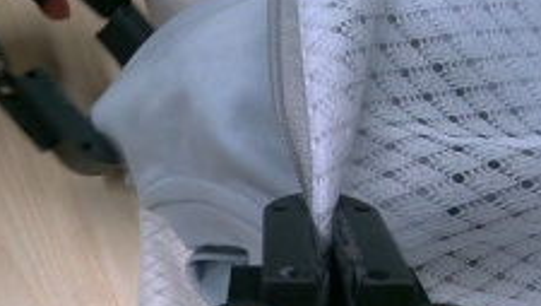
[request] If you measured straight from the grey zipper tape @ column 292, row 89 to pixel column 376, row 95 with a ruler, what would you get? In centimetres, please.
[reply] 2.2cm
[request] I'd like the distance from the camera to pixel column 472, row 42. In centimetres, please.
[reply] 13.2cm
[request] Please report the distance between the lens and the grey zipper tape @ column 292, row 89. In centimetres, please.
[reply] 11.9cm
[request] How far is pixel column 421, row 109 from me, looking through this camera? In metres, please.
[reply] 0.130m
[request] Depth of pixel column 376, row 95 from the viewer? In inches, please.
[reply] 5.0in
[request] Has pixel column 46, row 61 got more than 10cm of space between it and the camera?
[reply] Yes
